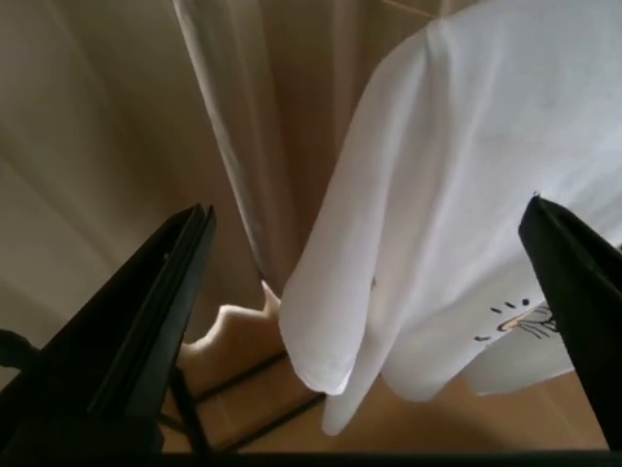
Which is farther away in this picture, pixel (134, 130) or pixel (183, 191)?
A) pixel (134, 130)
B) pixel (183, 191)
B)
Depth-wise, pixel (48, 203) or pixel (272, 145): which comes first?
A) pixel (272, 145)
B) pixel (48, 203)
B)
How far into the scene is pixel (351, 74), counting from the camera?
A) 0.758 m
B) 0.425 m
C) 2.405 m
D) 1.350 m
A)
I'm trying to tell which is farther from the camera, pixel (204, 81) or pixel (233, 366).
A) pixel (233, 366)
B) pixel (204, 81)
A)
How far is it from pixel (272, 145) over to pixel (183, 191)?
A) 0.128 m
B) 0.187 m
B)
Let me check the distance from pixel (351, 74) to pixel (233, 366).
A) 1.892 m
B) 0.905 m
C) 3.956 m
B)
